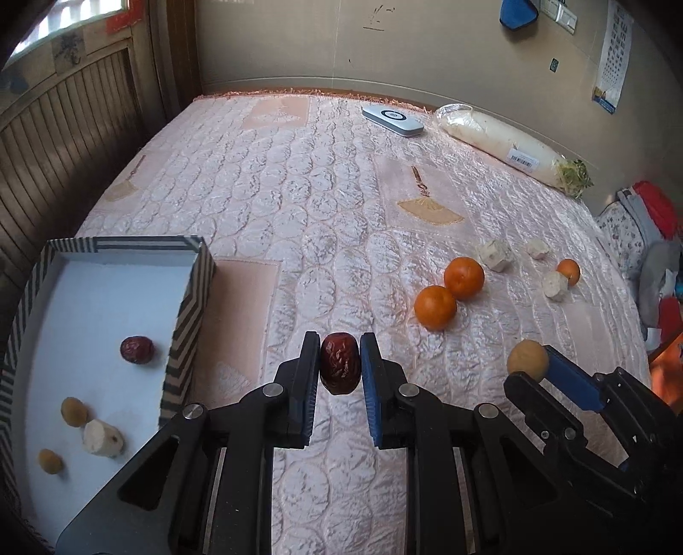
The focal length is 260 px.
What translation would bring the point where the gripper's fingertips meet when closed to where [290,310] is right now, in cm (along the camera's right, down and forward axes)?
(-3.3, -1.2, 5.4)

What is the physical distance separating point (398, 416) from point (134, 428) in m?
0.177

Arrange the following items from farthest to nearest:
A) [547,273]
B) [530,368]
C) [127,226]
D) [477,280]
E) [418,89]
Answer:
[418,89], [547,273], [127,226], [477,280], [530,368]

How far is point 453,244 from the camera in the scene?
9.42 inches

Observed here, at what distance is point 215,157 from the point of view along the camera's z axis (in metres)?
0.282

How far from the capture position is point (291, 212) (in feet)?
0.781

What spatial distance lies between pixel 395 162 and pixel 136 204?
1.057ft

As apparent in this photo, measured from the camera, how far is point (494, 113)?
588 millimetres

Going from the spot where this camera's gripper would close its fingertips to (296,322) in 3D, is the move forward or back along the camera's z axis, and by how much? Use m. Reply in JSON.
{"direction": "forward", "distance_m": 0.050}

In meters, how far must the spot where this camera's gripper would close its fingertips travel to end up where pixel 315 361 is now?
0.033

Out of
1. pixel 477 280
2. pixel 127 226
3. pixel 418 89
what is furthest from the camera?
pixel 418 89

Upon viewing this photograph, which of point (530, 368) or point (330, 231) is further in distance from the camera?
point (330, 231)

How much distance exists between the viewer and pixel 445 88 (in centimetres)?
55.1

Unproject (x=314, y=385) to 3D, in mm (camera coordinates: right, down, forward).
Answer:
(-9, 40, 93)

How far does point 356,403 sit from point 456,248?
6.72 inches

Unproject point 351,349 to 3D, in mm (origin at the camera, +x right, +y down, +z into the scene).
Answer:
(6, 31, 112)

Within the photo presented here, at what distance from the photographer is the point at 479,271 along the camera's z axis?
184mm

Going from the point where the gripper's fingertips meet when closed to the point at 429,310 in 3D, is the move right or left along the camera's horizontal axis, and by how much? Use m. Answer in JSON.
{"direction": "right", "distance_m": 0.064}

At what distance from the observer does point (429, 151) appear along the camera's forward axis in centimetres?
33.9

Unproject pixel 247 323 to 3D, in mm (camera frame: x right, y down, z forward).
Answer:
(-63, 32, 175)

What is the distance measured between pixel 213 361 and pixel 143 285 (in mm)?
96

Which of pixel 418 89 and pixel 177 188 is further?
pixel 418 89

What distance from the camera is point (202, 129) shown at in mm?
330

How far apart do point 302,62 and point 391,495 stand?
2.657ft

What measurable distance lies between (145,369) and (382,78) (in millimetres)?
771

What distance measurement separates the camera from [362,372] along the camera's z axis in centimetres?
10.4
